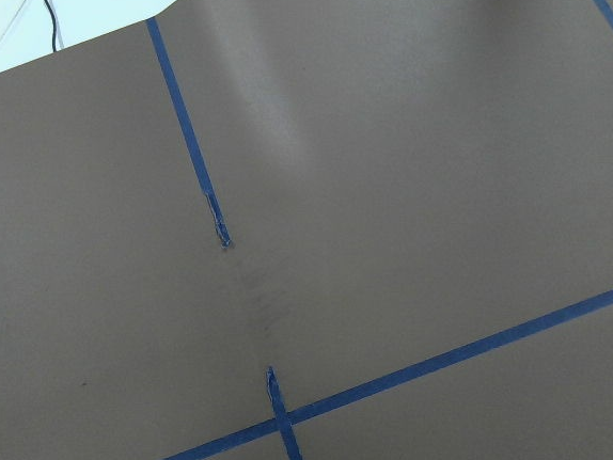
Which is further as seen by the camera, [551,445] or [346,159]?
[346,159]

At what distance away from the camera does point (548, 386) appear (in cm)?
37.4

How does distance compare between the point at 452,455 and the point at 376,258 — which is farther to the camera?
the point at 376,258

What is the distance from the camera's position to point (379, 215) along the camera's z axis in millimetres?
424

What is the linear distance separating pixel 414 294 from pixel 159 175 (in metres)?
0.248

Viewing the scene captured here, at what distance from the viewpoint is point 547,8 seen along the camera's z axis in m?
0.471

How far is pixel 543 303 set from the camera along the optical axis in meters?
0.392

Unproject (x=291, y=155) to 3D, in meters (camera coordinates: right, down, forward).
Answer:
(-0.014, -0.067, 0.446)

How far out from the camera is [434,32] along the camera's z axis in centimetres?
47.3

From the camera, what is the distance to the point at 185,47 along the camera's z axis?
0.489m

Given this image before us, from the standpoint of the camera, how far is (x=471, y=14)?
47.6cm

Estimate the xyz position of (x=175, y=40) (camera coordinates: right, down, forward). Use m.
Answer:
(-0.129, -0.187, 0.493)

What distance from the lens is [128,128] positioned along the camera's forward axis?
46.7cm

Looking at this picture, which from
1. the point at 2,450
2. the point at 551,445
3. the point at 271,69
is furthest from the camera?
the point at 271,69

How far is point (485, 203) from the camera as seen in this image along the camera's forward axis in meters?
0.420

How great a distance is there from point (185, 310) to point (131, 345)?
52 millimetres

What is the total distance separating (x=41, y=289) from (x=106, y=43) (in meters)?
0.251

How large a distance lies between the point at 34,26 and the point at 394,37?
45.9 centimetres

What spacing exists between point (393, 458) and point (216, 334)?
0.167 metres

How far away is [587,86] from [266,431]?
40.2 cm

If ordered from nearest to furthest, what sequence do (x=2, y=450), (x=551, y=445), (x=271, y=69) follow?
(x=551, y=445), (x=2, y=450), (x=271, y=69)

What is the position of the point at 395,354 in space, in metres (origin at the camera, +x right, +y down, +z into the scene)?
(0.070, 0.098, 0.389)
